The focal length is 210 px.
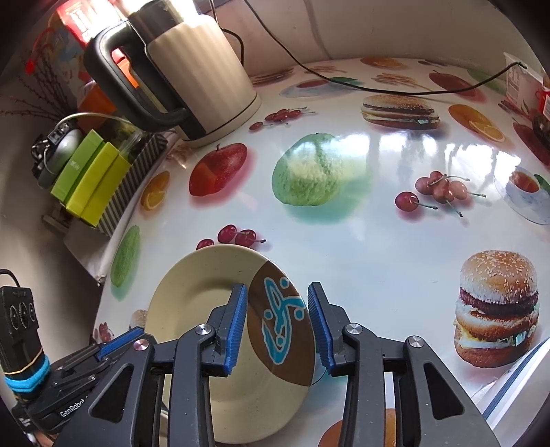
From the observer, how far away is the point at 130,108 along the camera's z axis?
15.4 centimetres

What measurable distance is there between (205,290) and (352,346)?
120 mm

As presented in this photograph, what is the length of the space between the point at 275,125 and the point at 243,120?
0.195 feet

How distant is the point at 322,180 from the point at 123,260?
0.273 m

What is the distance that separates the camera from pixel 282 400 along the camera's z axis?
0.092 metres

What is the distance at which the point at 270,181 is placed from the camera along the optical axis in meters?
0.192

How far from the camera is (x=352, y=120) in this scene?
0.631ft

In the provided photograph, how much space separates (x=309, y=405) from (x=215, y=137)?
31.2cm

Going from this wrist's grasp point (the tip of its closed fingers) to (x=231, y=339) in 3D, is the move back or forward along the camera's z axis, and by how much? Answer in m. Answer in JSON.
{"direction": "back", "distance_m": 0.055}

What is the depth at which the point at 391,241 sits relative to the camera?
0.127 metres

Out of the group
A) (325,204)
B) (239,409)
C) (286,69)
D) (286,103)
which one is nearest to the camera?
(239,409)

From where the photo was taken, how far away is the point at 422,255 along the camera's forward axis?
0.372ft

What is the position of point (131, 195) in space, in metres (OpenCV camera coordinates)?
(-0.263, -0.070, 0.320)

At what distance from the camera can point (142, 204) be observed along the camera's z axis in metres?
0.276

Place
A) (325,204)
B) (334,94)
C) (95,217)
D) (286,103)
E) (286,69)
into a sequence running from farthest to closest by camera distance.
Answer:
(286,69) → (95,217) → (286,103) → (334,94) → (325,204)

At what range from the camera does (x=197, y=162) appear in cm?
26.3

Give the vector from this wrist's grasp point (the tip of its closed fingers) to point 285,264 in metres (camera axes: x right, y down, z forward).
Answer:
(0.007, -0.014, 0.020)

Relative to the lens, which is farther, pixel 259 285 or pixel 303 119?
pixel 303 119

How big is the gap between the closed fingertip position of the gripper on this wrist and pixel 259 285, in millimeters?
12

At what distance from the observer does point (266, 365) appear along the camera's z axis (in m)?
0.110

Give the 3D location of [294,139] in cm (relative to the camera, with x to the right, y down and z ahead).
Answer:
(2.1, -10.0, 20.8)

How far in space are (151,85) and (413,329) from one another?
13.55 inches

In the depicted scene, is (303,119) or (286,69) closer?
(303,119)

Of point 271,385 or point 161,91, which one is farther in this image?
point 161,91

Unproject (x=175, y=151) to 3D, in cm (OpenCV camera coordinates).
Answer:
(-16.9, -14.0, 31.3)

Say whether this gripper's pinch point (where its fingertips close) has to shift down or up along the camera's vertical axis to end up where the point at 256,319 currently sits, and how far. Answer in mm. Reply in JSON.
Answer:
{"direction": "down", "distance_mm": 18}

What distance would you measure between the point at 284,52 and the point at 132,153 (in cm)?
36.7
